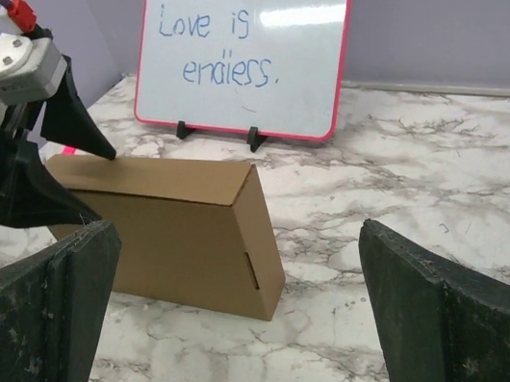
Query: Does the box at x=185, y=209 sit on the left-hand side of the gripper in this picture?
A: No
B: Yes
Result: B
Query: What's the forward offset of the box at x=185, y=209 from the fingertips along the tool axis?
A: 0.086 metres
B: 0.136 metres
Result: B
